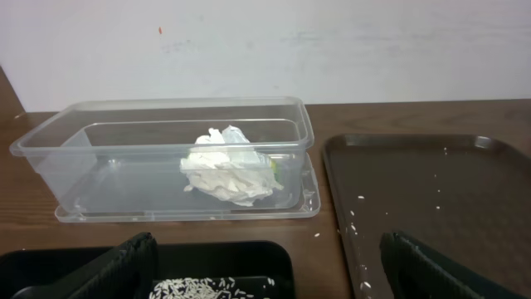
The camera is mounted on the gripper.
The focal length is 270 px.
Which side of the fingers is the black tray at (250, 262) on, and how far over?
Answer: left by 1.6 centimeters
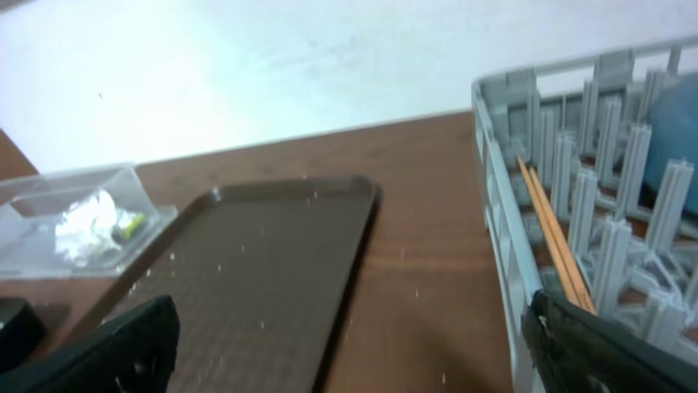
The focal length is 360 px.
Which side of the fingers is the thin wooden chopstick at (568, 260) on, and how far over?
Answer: right by 17.1 centimeters
